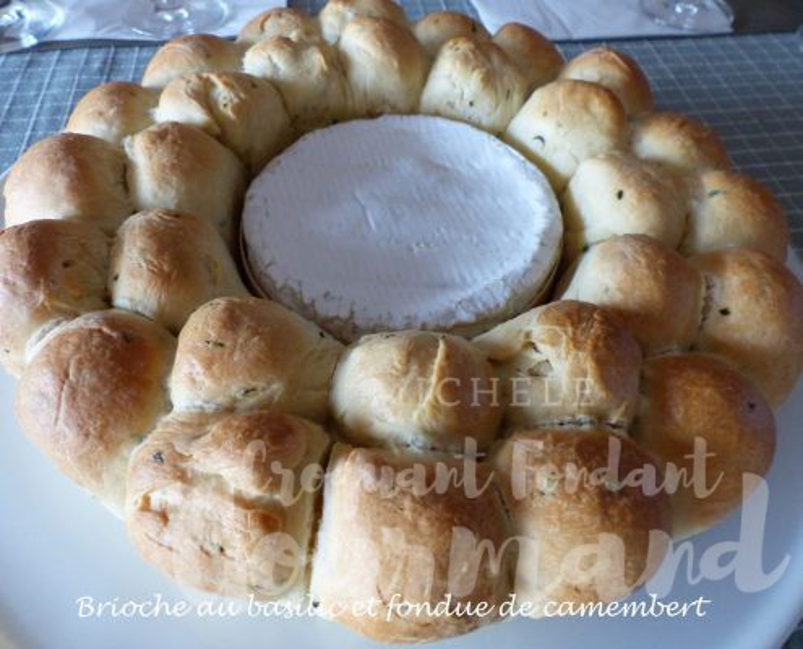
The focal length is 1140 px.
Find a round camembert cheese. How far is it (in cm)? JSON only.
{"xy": [403, 229], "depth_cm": 39.2}
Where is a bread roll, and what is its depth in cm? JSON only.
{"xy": [96, 396], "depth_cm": 31.7}
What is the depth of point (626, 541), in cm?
30.3
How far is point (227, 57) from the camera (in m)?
0.442
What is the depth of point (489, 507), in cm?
30.3
